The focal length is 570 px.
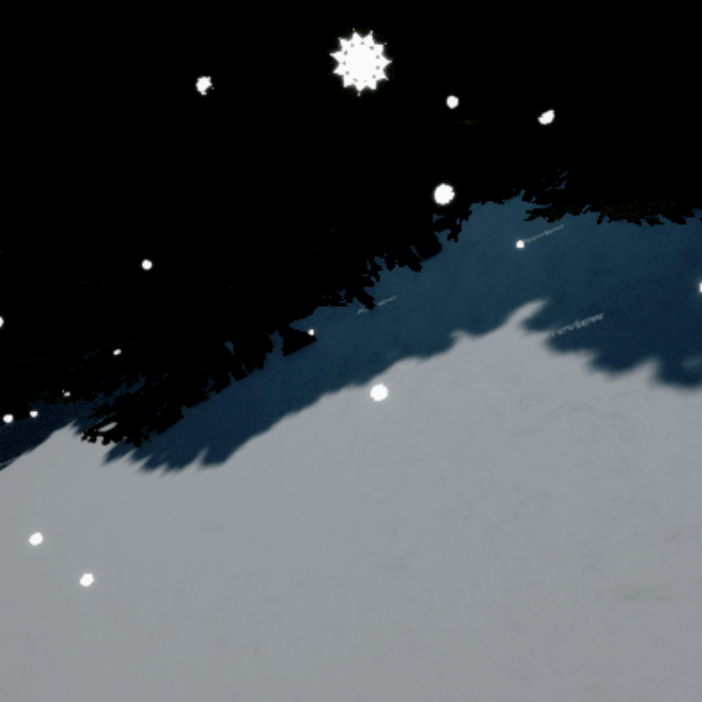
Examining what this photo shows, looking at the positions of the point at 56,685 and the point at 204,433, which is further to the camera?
the point at 204,433

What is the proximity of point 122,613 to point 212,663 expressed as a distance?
60.2 inches

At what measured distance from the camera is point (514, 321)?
19.3 feet

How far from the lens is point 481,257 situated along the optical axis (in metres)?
7.78

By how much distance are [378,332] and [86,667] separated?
14.6 feet

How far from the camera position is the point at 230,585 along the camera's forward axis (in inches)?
194

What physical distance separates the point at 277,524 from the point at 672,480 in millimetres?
3315

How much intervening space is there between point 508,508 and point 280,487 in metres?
2.54

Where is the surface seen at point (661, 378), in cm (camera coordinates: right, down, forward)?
(236, 22, 403)

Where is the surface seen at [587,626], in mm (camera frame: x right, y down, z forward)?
(1259, 1456, 2938)

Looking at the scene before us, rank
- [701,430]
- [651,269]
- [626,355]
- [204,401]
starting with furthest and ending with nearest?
[204,401]
[651,269]
[626,355]
[701,430]

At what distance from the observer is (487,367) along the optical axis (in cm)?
543

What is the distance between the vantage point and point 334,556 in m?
4.48

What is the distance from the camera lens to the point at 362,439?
18.4ft

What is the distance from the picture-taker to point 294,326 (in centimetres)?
945

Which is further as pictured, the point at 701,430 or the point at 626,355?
the point at 626,355

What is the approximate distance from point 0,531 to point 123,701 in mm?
5188

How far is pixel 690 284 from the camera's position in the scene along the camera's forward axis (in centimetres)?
473

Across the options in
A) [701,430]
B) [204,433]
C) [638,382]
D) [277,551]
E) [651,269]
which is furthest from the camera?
[204,433]

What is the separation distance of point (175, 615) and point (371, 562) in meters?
1.84

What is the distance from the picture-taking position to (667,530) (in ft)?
10.1

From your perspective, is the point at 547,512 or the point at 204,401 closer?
the point at 547,512

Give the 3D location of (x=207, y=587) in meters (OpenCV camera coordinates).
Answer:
(-1.14, 1.95, 5.07)
